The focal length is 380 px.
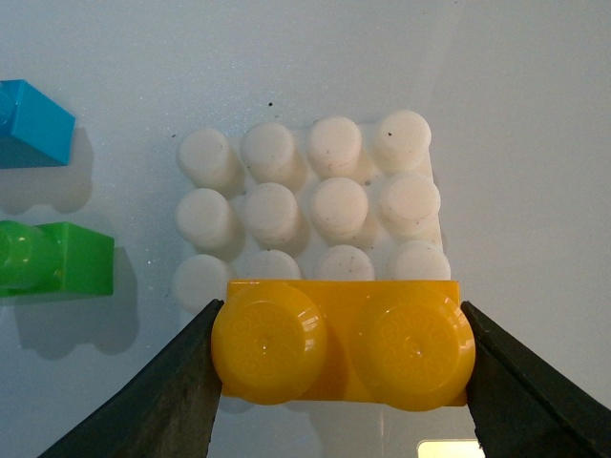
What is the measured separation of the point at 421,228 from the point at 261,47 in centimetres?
14.3

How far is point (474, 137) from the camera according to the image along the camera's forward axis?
0.20 meters

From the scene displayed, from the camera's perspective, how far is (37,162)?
208 mm

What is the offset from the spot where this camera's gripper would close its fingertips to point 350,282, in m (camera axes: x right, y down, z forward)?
(0.003, -0.009, -0.008)

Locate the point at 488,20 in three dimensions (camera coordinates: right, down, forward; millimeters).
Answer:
(102, -118, 209)

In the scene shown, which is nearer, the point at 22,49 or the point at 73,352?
the point at 73,352

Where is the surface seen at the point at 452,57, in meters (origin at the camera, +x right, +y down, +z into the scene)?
(0.081, -0.096, 0.207)

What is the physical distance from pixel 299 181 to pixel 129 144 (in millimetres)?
106

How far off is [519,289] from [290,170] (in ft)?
0.40

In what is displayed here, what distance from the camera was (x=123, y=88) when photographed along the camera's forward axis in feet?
0.73

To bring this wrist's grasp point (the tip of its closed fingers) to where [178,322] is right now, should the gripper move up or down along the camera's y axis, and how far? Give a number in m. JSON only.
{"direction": "down", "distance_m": 0.023}

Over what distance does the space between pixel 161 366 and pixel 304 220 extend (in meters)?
0.11

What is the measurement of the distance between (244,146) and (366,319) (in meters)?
0.12

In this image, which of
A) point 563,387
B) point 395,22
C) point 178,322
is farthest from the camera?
point 395,22

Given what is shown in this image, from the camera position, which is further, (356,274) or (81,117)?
(81,117)

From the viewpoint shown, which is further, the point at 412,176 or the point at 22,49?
the point at 22,49

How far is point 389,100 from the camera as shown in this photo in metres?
0.20

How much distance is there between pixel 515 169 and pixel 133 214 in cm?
19.9

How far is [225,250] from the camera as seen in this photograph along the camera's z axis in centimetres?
17.5

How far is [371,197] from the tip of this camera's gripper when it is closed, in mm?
83

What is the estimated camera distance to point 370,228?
167mm

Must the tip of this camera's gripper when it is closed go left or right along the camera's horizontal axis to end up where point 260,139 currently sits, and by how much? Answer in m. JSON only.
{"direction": "left", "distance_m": 0.029}

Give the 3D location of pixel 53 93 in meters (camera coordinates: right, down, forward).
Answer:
(-0.150, -0.084, 0.227)

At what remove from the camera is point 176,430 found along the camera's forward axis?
0.07 m

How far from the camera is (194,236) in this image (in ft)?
0.56

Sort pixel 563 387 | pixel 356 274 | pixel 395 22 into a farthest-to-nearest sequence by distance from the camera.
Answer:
pixel 395 22 > pixel 356 274 > pixel 563 387

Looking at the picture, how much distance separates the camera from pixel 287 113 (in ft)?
0.69
